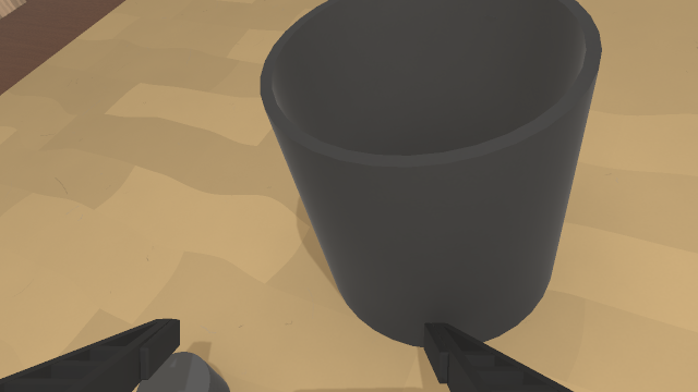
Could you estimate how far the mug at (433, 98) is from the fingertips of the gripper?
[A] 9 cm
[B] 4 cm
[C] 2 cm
[A]
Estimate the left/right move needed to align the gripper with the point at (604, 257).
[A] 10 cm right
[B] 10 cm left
[A]
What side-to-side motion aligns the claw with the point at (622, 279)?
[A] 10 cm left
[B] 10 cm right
[B]
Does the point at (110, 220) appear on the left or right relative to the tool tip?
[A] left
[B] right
[A]
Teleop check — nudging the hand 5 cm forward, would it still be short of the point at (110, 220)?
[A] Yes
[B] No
[A]
